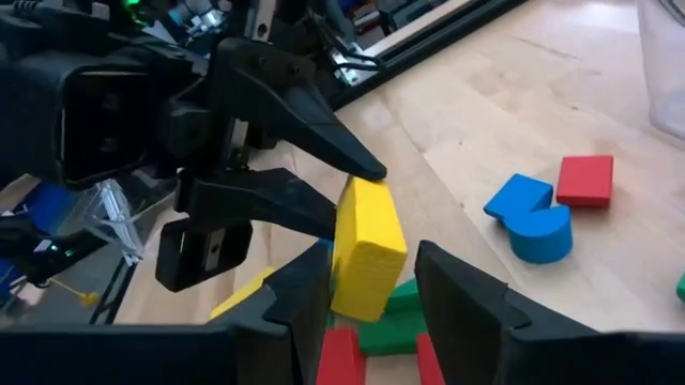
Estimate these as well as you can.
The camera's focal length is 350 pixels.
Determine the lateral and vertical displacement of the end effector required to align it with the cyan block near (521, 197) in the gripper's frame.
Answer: 0.111 meters right, 0.031 meters down
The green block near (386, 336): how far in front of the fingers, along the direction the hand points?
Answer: ~0.083 meters
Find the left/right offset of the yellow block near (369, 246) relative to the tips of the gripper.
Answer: 0.004 meters left
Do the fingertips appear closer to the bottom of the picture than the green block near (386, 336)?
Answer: no
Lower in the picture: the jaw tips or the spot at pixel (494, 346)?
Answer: the spot at pixel (494, 346)
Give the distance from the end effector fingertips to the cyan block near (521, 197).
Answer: ~0.174 meters
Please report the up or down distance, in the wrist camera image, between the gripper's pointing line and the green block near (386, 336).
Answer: 0.110 meters down
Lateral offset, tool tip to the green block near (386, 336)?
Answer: 0.016 meters right
